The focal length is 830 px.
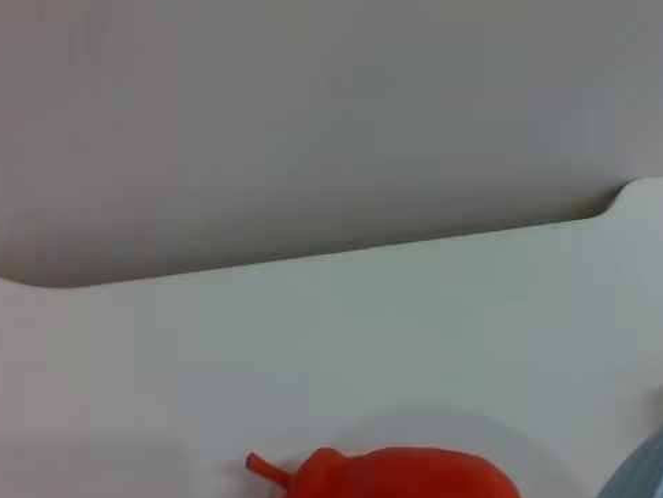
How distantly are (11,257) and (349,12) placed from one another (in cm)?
17.2

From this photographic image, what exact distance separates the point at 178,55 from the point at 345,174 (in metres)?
0.12

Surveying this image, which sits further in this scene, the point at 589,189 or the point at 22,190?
the point at 589,189

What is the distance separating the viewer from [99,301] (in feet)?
1.14

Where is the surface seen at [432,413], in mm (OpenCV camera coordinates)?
(44, 72, 362)

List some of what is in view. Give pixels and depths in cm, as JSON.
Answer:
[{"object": "short stem", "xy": [268, 468], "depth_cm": 30.9}]

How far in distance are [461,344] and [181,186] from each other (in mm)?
149

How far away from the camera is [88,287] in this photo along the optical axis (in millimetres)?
349

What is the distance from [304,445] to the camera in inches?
13.11

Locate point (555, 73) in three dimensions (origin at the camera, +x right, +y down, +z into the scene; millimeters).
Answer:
(104, -82, 390)

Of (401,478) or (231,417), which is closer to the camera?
(401,478)

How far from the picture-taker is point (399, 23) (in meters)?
0.33

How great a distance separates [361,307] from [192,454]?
0.364ft

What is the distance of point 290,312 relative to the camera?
373mm

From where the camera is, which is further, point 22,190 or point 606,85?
point 606,85

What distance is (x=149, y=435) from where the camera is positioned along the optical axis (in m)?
0.32

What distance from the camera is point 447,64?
0.36m

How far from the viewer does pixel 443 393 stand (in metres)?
0.37
